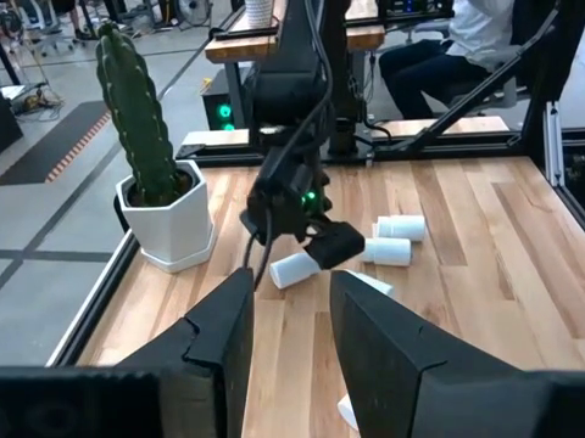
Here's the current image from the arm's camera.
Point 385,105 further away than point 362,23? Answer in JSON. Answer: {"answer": true}
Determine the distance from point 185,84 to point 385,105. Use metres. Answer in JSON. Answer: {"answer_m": 2.23}
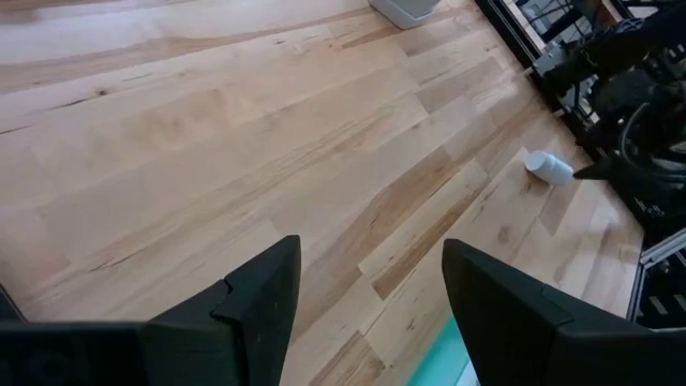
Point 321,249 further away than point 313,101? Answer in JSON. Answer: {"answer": false}
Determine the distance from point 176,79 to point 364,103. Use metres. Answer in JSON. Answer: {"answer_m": 0.22}
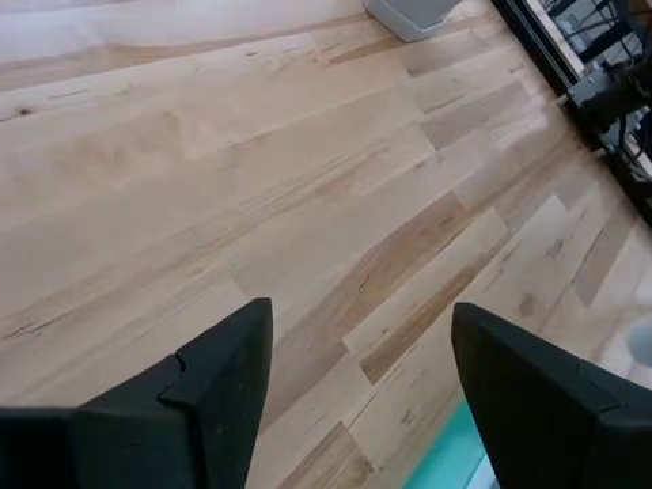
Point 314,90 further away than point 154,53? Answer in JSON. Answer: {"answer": true}
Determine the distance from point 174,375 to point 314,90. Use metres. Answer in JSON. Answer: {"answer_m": 0.41}
